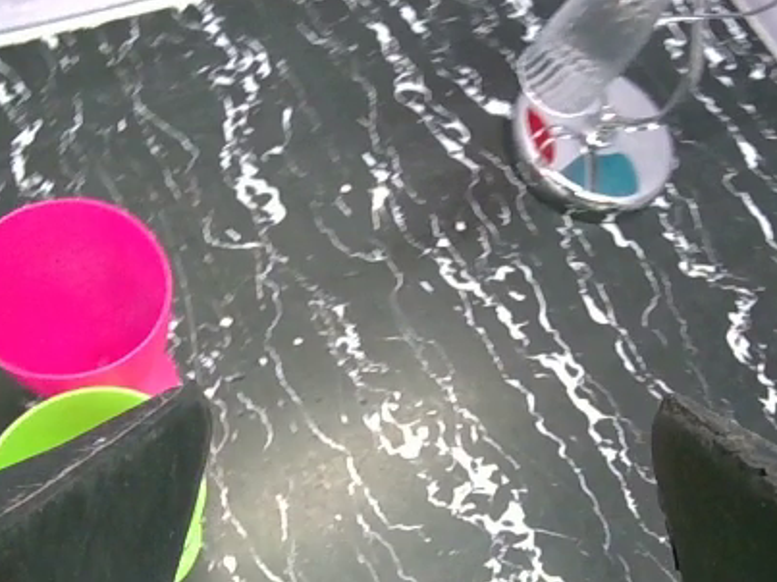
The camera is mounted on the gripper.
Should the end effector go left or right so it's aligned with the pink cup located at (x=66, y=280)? left
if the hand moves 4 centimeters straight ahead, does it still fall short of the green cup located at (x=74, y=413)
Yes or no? Yes.
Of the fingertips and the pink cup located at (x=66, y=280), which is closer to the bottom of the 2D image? The fingertips.
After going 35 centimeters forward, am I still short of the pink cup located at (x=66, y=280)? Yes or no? No.
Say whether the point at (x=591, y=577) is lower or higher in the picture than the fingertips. Lower.
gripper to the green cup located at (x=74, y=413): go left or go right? left
